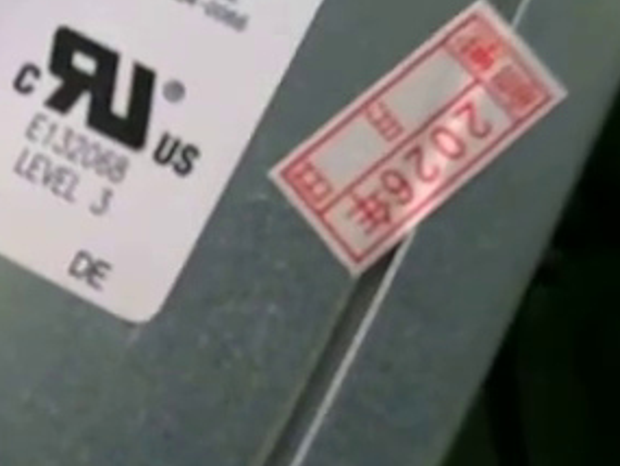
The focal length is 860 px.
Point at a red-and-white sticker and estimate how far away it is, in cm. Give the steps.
Pixel: (473, 90)
Edge pixels: (311, 226), (524, 46)
Apparent span = sqrt((524 - 311)**2 + (226 - 46)**2) = 279 px
Real span ~ 1.5 cm
Depth = focal length * real span / apparent span = 860 * 1.5 / 279 = 4.6 cm
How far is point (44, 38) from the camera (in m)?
0.045
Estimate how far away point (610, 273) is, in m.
0.202
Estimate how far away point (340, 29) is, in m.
0.045
